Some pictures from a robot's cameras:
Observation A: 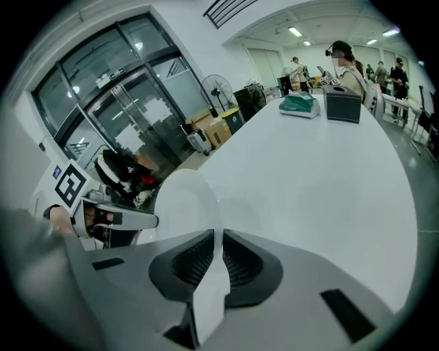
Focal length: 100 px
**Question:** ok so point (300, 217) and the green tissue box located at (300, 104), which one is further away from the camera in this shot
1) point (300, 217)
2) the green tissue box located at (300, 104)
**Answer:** 2

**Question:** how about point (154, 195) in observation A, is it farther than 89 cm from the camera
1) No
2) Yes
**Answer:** 2

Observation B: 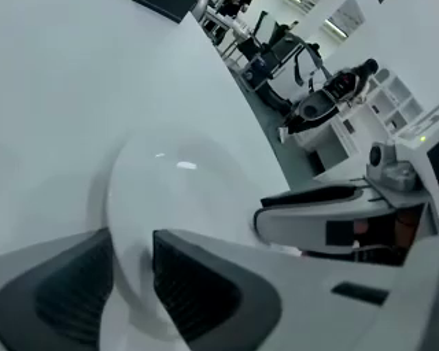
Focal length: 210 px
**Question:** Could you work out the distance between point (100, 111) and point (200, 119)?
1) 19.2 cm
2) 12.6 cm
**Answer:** 2

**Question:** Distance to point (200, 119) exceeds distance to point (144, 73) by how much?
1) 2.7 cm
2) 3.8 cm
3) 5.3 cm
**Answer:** 2

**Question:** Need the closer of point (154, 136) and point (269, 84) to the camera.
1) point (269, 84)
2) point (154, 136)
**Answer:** 2

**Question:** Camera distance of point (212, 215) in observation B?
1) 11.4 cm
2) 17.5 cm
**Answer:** 2

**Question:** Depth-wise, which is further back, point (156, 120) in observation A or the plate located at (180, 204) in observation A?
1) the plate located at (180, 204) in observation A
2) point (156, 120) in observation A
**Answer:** 2

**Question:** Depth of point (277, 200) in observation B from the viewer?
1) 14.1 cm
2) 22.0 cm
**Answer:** 2

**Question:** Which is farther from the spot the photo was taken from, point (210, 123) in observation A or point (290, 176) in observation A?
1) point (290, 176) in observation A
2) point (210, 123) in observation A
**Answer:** 2

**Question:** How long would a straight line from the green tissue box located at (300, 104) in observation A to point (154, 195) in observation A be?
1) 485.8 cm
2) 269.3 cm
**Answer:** 2

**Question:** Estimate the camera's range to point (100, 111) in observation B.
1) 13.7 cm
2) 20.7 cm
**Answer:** 1

